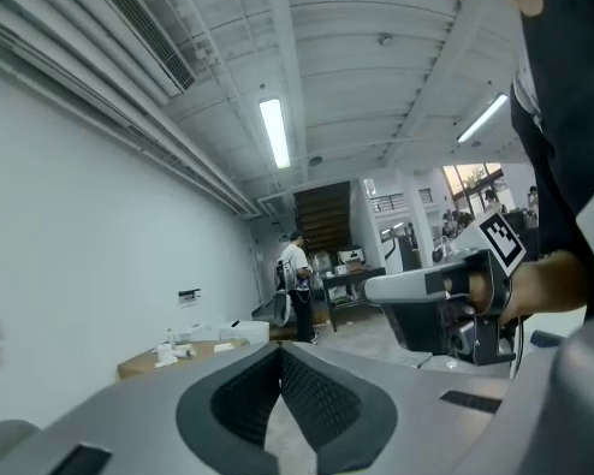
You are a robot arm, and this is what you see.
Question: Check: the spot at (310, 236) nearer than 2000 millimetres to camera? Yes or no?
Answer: no

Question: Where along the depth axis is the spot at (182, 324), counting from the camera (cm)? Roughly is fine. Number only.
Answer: 149

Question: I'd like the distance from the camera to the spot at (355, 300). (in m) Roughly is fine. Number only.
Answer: 3.02

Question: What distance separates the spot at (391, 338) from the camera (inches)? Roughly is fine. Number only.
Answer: 75

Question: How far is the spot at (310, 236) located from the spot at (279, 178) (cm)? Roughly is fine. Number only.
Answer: 165

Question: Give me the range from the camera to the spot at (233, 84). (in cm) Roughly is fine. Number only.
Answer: 123

